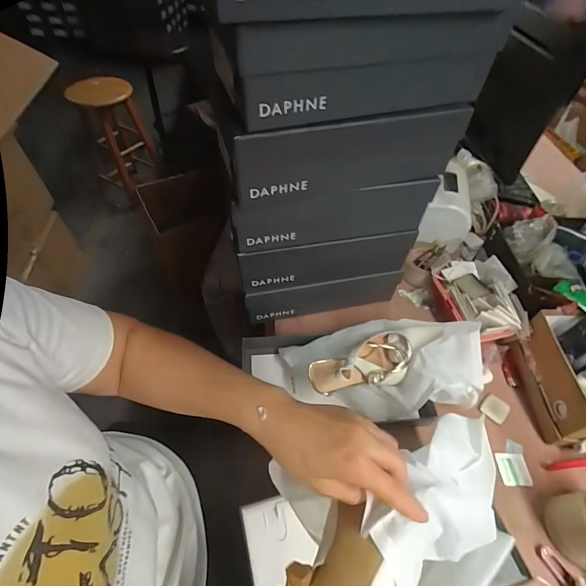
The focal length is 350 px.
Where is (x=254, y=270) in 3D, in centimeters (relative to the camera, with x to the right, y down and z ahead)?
(-6.1, -3.6, 55.9)

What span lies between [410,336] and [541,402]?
23.1cm

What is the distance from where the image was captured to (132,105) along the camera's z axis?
5.189 ft

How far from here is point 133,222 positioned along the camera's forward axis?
170.0cm

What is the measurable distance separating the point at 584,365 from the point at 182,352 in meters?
0.633

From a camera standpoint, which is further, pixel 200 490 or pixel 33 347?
pixel 200 490

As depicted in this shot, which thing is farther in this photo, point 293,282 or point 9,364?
point 293,282

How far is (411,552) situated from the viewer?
0.287 meters

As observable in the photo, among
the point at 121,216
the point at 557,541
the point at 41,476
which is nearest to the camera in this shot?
the point at 41,476

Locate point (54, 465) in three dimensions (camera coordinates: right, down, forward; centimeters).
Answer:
(-15.9, 11.5, 23.2)

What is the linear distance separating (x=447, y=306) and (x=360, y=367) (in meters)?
0.243

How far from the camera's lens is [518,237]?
0.635 meters

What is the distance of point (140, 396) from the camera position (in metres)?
0.373

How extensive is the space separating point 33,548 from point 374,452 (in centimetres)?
23.9

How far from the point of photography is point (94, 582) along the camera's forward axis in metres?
0.233

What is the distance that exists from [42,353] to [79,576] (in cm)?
15.3

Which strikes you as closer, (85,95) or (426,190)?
(426,190)

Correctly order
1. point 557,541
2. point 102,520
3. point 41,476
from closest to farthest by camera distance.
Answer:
point 41,476 → point 102,520 → point 557,541

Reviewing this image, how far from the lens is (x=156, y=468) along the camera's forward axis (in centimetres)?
42.4

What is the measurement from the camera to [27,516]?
0.679ft

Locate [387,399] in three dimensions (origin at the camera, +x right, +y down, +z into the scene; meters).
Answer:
(0.150, 0.169, 0.549)

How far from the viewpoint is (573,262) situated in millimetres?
607

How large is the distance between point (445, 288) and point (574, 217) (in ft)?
1.147
